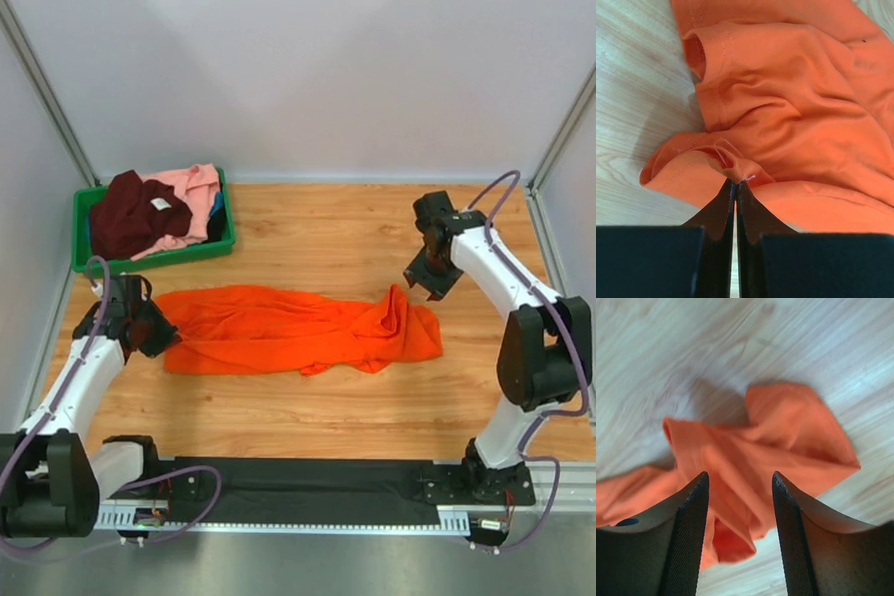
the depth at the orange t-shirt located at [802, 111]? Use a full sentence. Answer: The orange t-shirt located at [802, 111] lies at roughly 8.6 inches from the camera.
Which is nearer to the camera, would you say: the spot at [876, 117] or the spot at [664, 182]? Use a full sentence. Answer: Checking the spot at [876, 117] against the spot at [664, 182], the one with less depth is the spot at [664, 182].
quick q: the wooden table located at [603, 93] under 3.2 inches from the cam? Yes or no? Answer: No.
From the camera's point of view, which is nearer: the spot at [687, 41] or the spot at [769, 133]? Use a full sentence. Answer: Comparing how far the spot at [687, 41] and the spot at [769, 133] are from the camera, the nearer is the spot at [687, 41].
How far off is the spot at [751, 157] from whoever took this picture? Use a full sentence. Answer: The estimated depth of the spot at [751, 157] from the camera is 8.3 inches.
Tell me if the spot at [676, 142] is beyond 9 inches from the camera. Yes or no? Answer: No.
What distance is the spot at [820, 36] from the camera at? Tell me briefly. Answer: The camera depth at the spot at [820, 36] is 7.5 inches.
